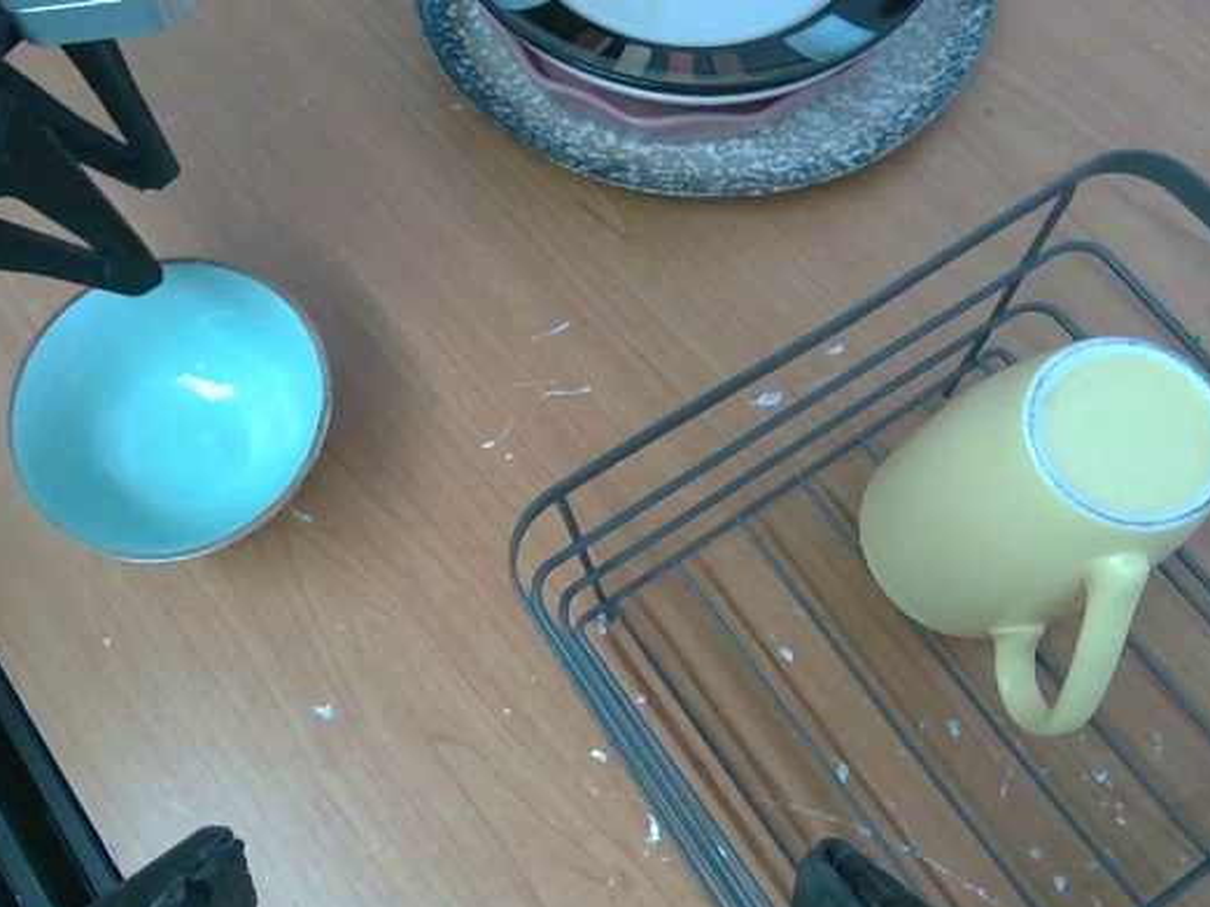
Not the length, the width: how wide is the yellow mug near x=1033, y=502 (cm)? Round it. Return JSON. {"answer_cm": 7}
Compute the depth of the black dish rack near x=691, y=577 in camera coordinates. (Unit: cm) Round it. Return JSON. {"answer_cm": 35}
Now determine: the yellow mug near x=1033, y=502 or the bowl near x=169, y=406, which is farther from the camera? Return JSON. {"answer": "bowl"}
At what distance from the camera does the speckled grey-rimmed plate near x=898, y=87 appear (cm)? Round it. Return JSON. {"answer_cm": 41}
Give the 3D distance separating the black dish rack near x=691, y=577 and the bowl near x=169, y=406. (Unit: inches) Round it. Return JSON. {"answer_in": 9}
